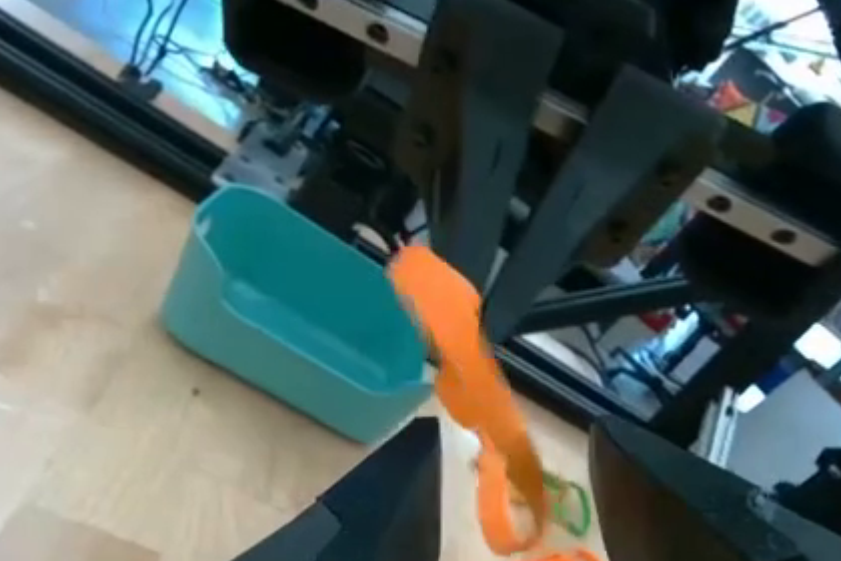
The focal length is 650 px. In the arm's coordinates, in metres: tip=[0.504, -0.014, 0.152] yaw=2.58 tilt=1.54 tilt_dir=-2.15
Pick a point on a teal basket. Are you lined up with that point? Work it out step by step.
Teal basket: at (279, 305)
Spot straight below the gripper: below the image
Gap right in the image ≈ -0.055 m
Gap up in the image ≈ 0.282 m
Image right, in the arm's axes = (cos(yaw), sin(yaw)) = (cos(2.58), sin(2.58)) = (-0.846, 0.533)
Image up, in the arm's axes = (-sin(yaw), cos(yaw)) = (-0.533, -0.846)
Move = gap right × image right + gap up × image up = -0.055 × (-0.846, 0.533) + 0.282 × (-0.533, -0.846) = (-0.104, -0.268) m
Target = tip + move = (0.504, -0.014) + (-0.104, -0.268) = (0.400, -0.282) m
Length of the move = √((-0.104)² + (-0.268)²) = 0.287 m
Lined up (within 0.02 m)? 0.287 ≥ 0.02, so no
